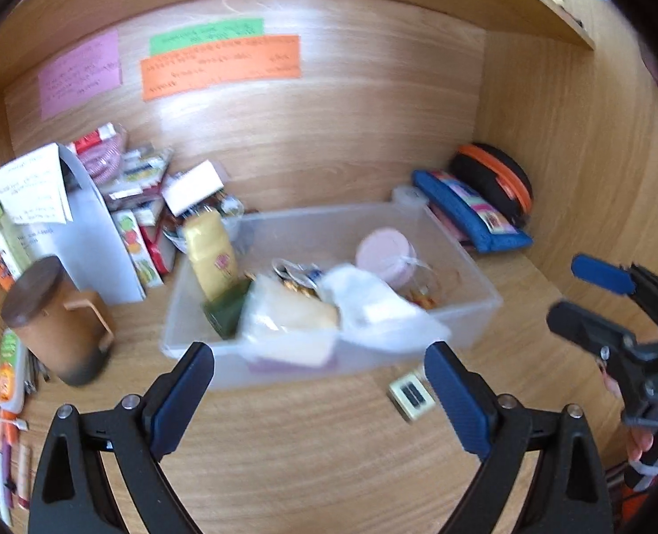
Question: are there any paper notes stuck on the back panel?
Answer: yes, a few

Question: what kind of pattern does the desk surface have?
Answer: wood grain

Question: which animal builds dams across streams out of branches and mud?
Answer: a beaver

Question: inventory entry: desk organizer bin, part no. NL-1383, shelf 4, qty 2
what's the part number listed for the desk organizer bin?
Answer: NL-1383

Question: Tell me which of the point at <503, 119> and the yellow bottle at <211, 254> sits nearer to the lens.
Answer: Measured from the camera, the closer of the point at <503, 119> and the yellow bottle at <211, 254> is the yellow bottle at <211, 254>.

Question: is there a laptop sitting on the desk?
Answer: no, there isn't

